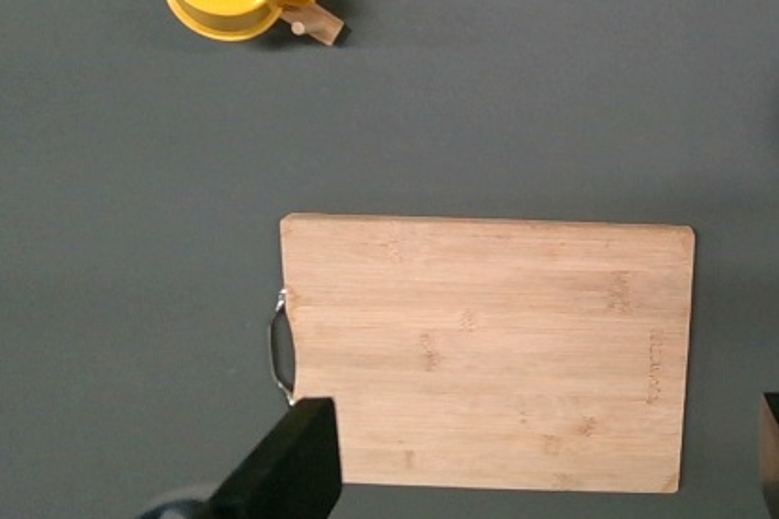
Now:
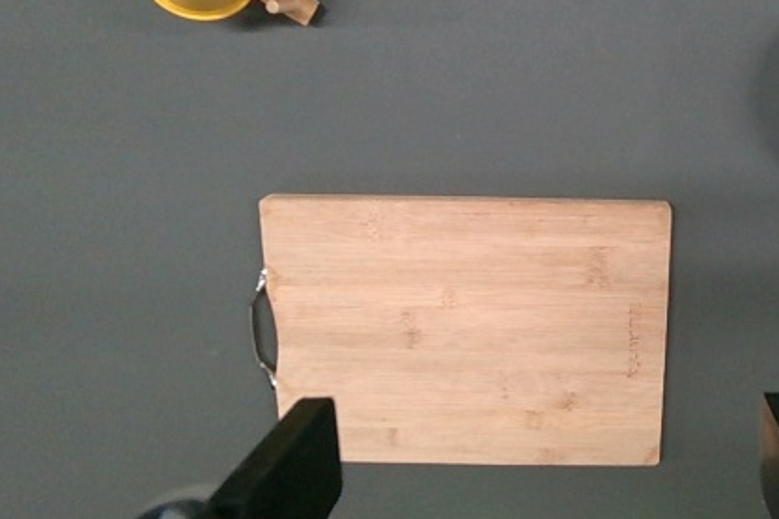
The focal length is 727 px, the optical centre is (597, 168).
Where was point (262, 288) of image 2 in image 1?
[281, 308]
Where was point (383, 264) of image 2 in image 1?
[403, 285]
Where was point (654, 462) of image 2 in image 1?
[673, 489]
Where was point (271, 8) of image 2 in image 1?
[297, 29]
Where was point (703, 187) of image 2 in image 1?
[727, 213]
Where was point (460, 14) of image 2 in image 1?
[485, 35]
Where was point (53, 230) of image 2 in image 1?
[75, 246]
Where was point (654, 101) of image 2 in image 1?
[679, 126]
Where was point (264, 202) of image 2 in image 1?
[285, 221]
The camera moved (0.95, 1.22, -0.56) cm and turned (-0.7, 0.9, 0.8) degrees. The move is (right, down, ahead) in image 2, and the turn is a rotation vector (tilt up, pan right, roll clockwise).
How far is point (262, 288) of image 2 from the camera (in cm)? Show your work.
In image 1: (281, 308)
Lens distortion: small
Without the rotation = (281, 308) rotated by (0.7, -0.9, -0.8) degrees = (270, 304)
Shift in y = 304 - 288 = 16 px
Pixels from centre = 304 - 168 = 136 px
Depth = (focal length * move down - pixels from centre * move ahead) / shift = (727 * 1.22 - 136 * (-0.56)) / 16 = (886.94 - (-76.16)) / 16 = 963.1 / 16 = 60.2 cm
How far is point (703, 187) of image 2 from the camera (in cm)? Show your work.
In image 1: (727, 213)
Lens distortion: small
Without the rotation = (727, 213) rotated by (0.7, -0.9, -0.8) degrees = (716, 202)
Shift in y = 202 - 187 = 15 px
Pixels from centre = 202 - 168 = 34 px
Depth = (focal length * move down - pixels from centre * move ahead) / shift = (727 * 1.22 - 34 * (-0.56)) / 15 = (886.94 - (-19.04)) / 15 = 905.98 / 15 = 60.4 cm
